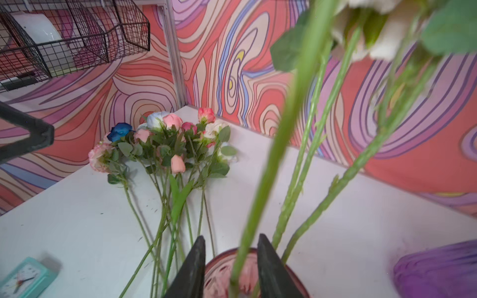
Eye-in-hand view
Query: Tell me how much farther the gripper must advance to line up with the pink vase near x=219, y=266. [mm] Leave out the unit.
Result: 22
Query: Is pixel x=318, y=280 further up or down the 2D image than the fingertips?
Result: down
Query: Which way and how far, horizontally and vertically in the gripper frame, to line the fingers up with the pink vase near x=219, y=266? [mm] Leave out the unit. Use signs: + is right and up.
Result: (-6, -59)
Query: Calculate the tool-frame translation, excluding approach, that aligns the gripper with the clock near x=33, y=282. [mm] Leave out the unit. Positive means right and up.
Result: (-333, -235)
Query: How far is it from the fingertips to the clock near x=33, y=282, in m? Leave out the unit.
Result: 0.420
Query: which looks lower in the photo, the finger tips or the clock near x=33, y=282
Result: the clock near x=33, y=282
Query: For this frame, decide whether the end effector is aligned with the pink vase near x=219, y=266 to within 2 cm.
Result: no
